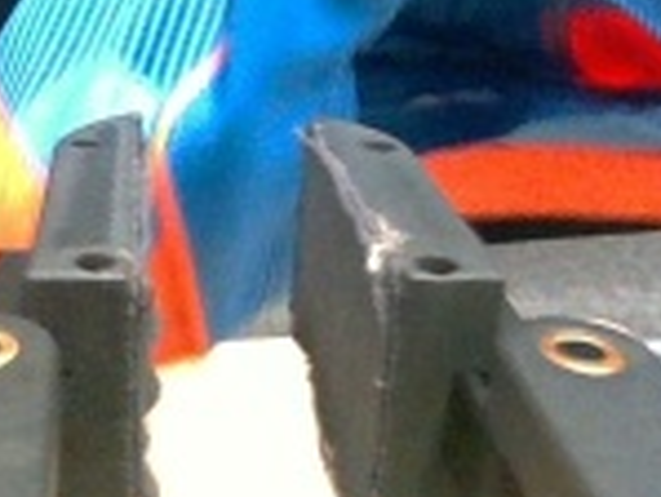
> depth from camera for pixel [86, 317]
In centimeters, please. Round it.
8 centimeters
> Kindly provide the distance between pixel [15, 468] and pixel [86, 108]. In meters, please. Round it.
0.08 meters
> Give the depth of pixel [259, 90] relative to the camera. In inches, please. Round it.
5 inches
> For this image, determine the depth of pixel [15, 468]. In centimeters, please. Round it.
6 centimeters
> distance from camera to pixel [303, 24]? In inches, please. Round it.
5 inches
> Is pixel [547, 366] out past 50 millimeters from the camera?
Yes
